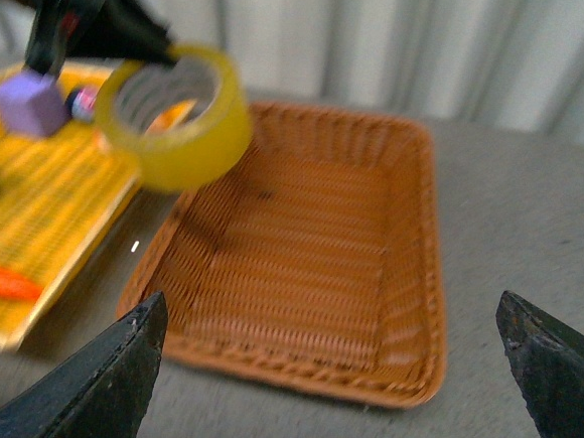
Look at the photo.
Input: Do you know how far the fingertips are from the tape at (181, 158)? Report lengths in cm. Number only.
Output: 20.8
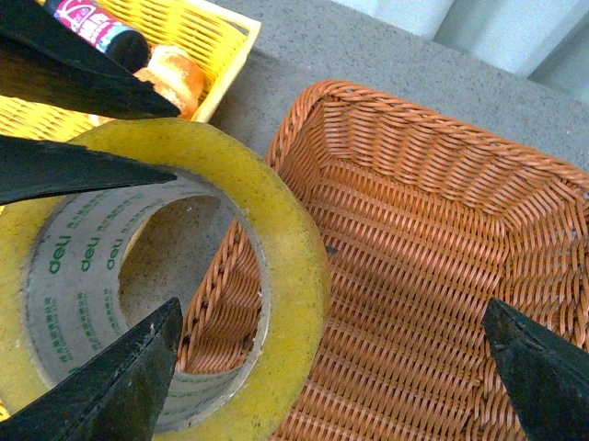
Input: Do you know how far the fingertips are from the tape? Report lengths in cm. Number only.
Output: 9.1
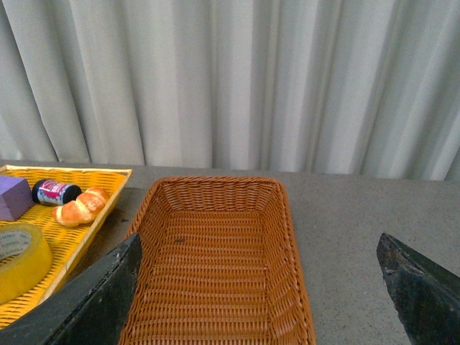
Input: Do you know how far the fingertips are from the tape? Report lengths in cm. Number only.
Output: 41.7
